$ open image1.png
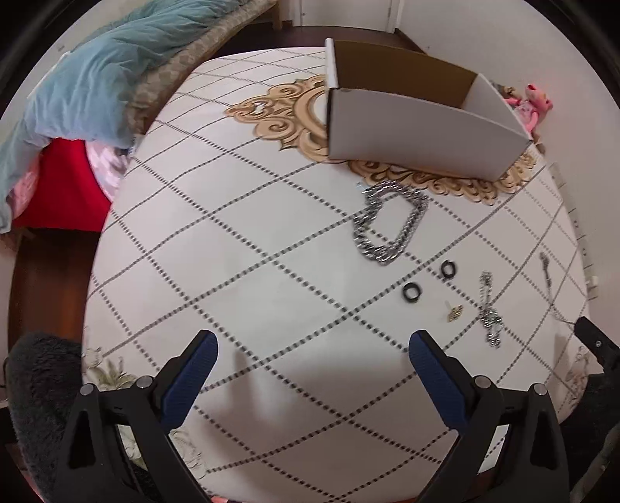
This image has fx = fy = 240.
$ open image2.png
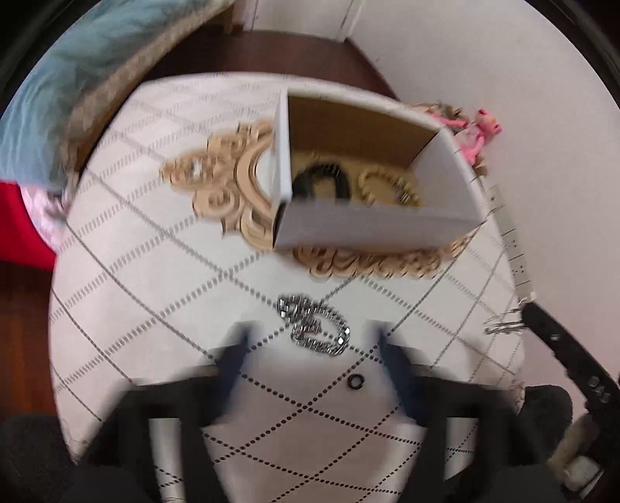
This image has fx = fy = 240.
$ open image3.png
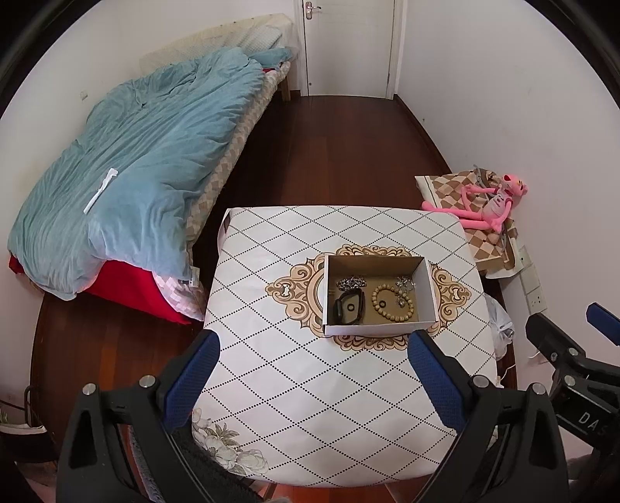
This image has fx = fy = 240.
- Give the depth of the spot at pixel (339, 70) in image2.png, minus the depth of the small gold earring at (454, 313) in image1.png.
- 1041 millimeters.
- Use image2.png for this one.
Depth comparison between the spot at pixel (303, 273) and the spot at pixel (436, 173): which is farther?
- The spot at pixel (436, 173).
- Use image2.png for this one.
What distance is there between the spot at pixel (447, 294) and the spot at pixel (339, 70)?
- Approximately 1627 millimeters.
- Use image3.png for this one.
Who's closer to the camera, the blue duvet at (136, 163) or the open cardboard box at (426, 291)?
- The open cardboard box.
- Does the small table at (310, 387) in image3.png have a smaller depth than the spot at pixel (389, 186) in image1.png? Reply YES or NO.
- NO.
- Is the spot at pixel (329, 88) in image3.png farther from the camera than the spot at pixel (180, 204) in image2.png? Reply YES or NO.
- YES.
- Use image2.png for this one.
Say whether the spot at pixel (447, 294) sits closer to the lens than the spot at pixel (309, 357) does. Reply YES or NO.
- NO.
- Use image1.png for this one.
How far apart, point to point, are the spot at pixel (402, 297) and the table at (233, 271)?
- Approximately 113 millimeters.
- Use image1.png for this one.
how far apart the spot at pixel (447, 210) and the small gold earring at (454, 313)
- Approximately 82 millimeters.
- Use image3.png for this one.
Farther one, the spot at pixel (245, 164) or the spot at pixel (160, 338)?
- The spot at pixel (245, 164).
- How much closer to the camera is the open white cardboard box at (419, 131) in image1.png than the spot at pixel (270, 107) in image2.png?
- 102 millimeters.
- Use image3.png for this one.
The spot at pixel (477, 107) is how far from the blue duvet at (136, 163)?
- Approximately 1368 millimeters.
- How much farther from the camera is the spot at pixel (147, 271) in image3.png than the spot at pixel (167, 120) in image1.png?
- 245 millimeters.
